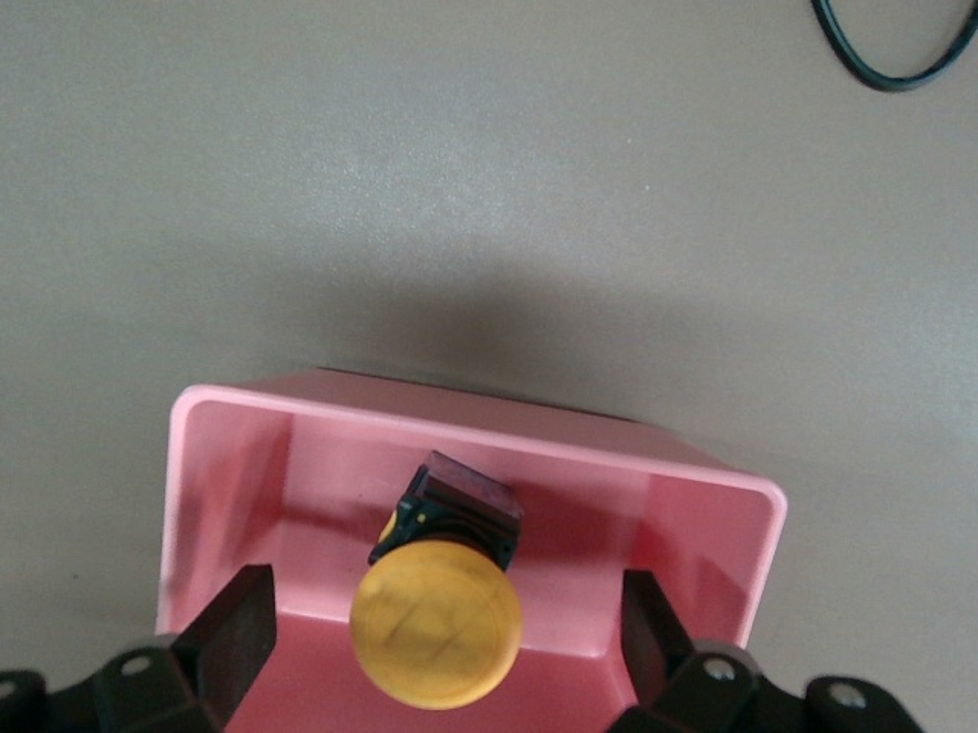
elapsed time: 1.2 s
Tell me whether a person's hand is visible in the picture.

No, there isn't one.

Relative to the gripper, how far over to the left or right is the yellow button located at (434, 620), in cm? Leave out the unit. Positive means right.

-0.2

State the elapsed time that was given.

The elapsed time is 1.2 s.

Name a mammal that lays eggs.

The platypus is a mammal that lays eggs.

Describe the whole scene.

A pink rectangular container sits on a plain greyish surface, holding an object with a round yellow top and a dark body. Two black gripper fingers reach in from the bottom corners of the view. Part of a dark cable curves into the top right corner.

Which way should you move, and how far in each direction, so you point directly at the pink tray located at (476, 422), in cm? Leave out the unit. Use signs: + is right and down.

[0.6, -4.8]

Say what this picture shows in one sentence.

A black gripper is positioned over a pink bin that contains a yellow-topped push button.

